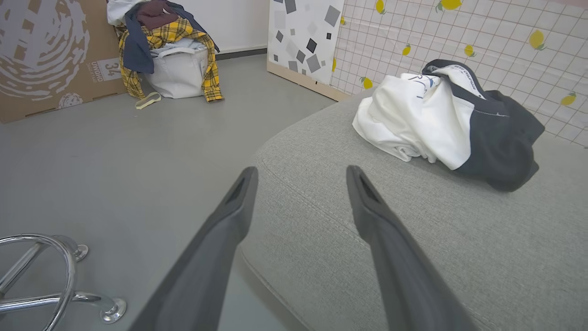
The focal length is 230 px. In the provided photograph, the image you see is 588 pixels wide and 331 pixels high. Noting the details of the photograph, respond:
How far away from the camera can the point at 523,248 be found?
21.6 cm

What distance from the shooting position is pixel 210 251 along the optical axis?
66mm

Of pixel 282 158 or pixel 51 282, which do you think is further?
pixel 51 282

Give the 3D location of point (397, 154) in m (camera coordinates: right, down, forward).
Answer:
(0.144, -0.003, 0.314)

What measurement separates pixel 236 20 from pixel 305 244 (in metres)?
1.812

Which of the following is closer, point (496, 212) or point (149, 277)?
point (496, 212)

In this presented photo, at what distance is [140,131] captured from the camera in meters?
0.934

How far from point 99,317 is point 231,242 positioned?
23.98 inches

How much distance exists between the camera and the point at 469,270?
20.8 centimetres

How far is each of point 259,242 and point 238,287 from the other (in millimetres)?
233

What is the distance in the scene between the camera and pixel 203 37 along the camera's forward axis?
1087 mm

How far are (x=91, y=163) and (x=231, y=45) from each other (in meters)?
1.331

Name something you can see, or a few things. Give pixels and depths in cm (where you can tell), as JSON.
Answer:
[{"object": "cardboard box", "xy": [41, 50]}, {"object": "white label", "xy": [109, 70], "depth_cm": 107.2}]

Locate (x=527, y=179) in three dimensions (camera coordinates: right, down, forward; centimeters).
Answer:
(26.3, 2.8, 24.3)

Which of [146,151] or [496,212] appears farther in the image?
[146,151]

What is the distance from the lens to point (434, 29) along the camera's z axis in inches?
34.28

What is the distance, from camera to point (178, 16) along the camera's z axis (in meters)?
1.009

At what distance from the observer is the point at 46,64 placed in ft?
2.908
